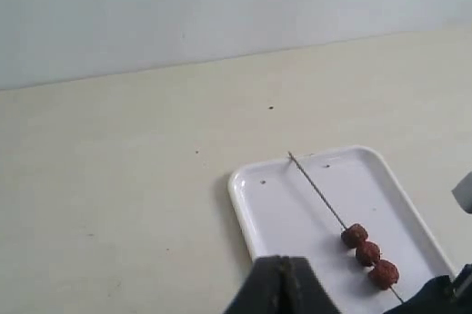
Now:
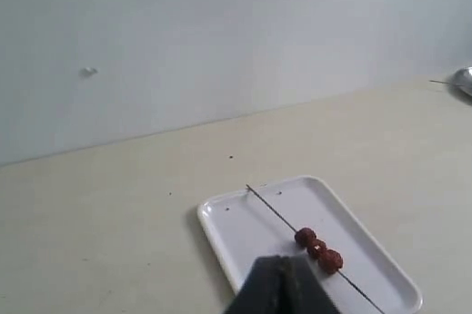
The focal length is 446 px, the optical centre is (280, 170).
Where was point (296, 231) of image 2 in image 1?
[344, 227]
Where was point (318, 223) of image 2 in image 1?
[369, 215]
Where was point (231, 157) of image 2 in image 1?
[271, 108]
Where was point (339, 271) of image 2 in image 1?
[392, 288]
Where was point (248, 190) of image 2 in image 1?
[290, 159]
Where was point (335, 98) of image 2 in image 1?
[400, 36]
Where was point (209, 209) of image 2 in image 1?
[242, 182]
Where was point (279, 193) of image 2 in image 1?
[327, 167]
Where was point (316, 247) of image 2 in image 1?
[367, 251]
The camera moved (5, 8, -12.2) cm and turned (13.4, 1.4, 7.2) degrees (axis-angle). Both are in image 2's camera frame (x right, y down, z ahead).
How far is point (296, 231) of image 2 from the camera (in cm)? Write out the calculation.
Same point in image 1: (344, 227)
Lens distortion: small
Corrected for the turn = (344, 227) rotated by (-13.4, -1.4, -7.2) degrees = (350, 329)
Shift in y = 329 − 231 = 98 px
Pixels from centre = 329 − 170 = 159 px
Depth = (focal length × move down − pixels from centre × move ahead) ÷ shift = (446 × 8 − 159 × (-12.2)) ÷ 98 = (3568 − (-1939.8)) ÷ 98 = 5507.8 ÷ 98 = 56.2 cm
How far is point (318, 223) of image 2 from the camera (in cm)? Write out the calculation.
Same point in image 1: (369, 215)
Lens distortion: small
Corrected for the turn = (369, 215) rotated by (-13.4, -1.4, -7.2) degrees = (374, 312)
Shift in y = 312 − 223 = 89 px
Pixels from centre = 312 − 170 = 142 px
Depth = (focal length × move down − pixels from centre × move ahead) ÷ shift = (446 × 8 − 142 × (-12.2)) ÷ 89 = (3568 − (-1732.4)) ÷ 89 = 5300.4 ÷ 89 = 59.6 cm
